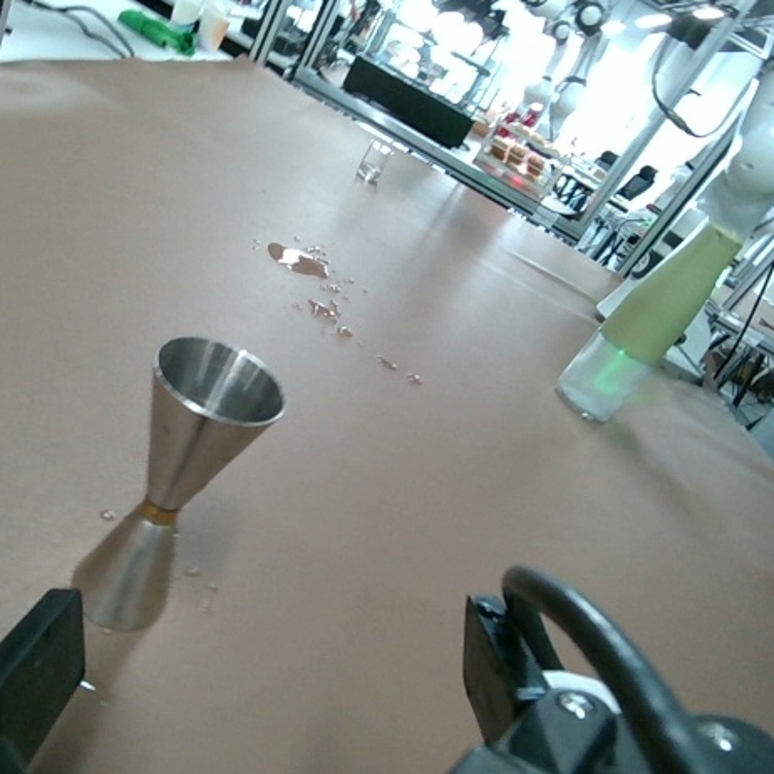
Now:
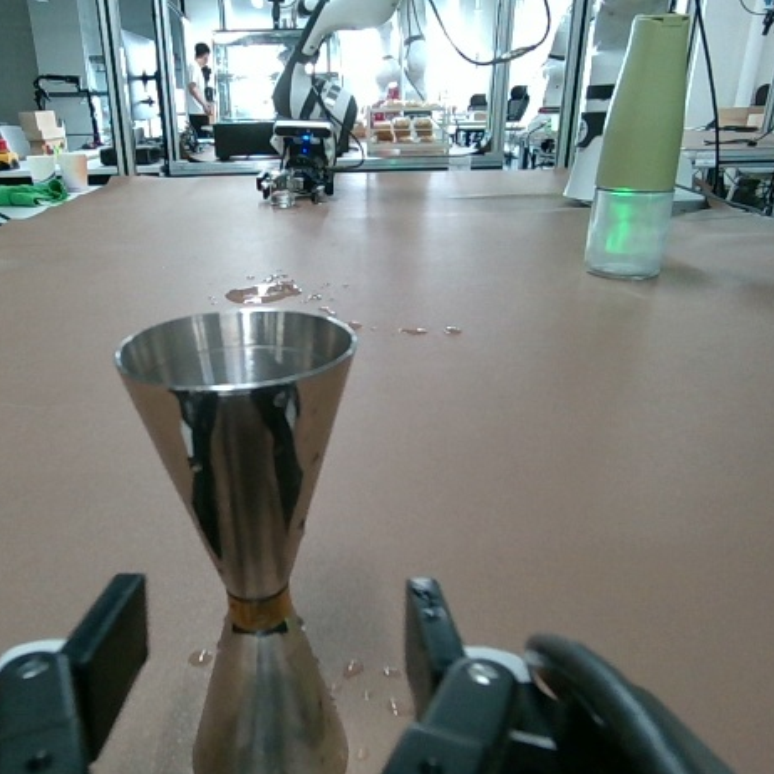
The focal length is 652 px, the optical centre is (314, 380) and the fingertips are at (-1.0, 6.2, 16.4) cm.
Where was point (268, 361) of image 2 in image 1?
[238, 387]
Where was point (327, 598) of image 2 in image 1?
[203, 524]
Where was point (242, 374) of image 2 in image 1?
[220, 388]
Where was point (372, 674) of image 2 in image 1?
[202, 581]
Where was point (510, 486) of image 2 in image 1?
[365, 519]
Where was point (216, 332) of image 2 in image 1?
[220, 359]
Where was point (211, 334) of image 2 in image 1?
[215, 354]
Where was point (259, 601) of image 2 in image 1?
[160, 509]
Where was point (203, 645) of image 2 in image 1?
[112, 509]
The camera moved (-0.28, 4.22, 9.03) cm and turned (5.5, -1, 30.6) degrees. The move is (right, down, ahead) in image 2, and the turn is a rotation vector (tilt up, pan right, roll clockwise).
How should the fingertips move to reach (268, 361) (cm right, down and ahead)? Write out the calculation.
Same point in image 1: (238, 387)
Lens distortion: small
With the camera's turn undone = (238, 387) rotated by (-5.5, 1, -30.6) degrees = (279, 482)
Parallax in y = 482 - 361 = 121 px
Pixels from centre = 482 - 380 = 102 px
Depth = (focal length * move down - pixels from centre * move ahead) / parallax = (652 * 4.22 - 102 * 9.03) / 121 = (2751.44 - 921.06) / 121 = 1830.38 / 121 = 15.1 cm
Right of the camera = (x - centre x) * depth / focal length = (268 - 314) * 15.1 / 652 = -1.1 cm
Down from the camera = (y - centre y) * depth / focal length = (361 - 380) * 15.1 / 652 = -0.4 cm
From the fingertips = (right, down, depth) - fingertips = (-1.1, -0.4, 15.1) - (-1.0, 6.2, 16.4) = (-0.1, -6.6, -1.3) cm
If I closed now, would that point be between the fingertips? no
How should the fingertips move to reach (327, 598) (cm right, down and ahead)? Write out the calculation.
Same point in image 1: (203, 524)
Lens distortion: small
With the camera's turn undone = (203, 524) rotated by (-5.5, 1, -30.6) degrees = (319, 623)
Parallax in y = 623 - 598 = 25 px
Pixels from centre = 623 - 380 = 243 px
Depth = (focal length * move down - pixels from centre * move ahead) / parallax = (652 * 4.22 - 243 * 9.03) / 25 = (2751.44 - 2194.29) / 25 = 557.15 / 25 = 22.3 cm
Right of the camera = (x - centre x) * depth / focal length = (327 - 314) * 22.3 / 652 = 0.4 cm
Down from the camera = (y - centre y) * depth / focal length = (598 - 380) * 22.3 / 652 = 7.5 cm
From the fingertips = (right, down, depth) - fingertips = (0.4, 7.5, 22.3) - (-1.0, 6.2, 16.4) = (1.4, 1.3, 5.9) cm
If I closed now, would that point be between the fingertips? no
